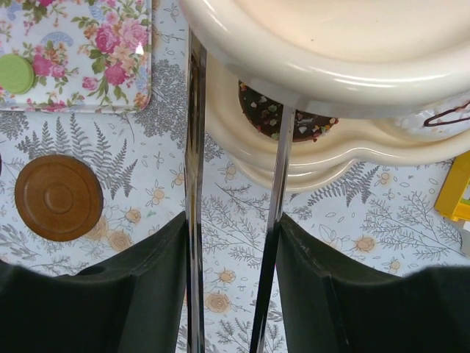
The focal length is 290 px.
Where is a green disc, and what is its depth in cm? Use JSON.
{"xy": [17, 73], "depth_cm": 34.0}
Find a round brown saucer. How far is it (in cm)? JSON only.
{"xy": [57, 190], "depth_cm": 35.5}
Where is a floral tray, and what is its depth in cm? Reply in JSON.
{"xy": [87, 48], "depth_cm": 33.4}
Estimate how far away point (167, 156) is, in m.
0.348
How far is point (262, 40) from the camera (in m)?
0.073
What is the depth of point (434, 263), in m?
0.341
